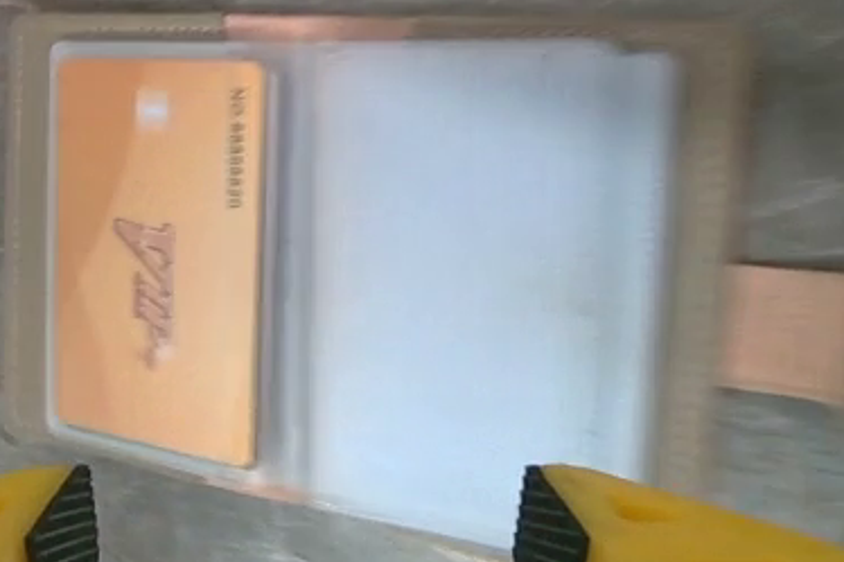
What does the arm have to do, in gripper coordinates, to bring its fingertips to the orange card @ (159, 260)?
Go 1.3 inches to the left, 1.2 inches down and 3.8 inches forward.
